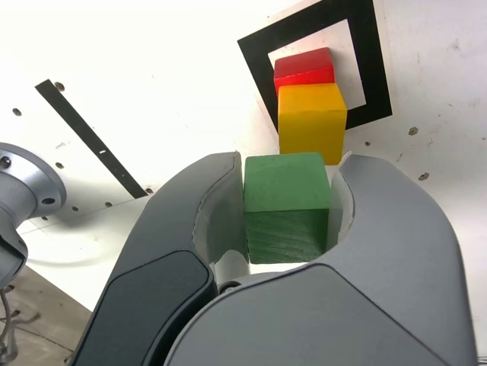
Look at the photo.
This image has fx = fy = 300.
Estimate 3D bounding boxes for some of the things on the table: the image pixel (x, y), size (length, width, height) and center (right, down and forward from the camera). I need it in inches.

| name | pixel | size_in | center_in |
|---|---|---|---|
| red block | [316, 66] | [1.6, 0.5, 1.6] | [1.7, -3.3, 8.5] |

